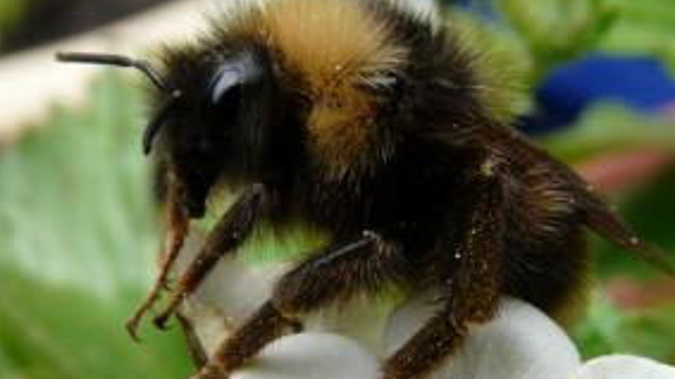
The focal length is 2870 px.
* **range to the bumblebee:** 94 millimeters
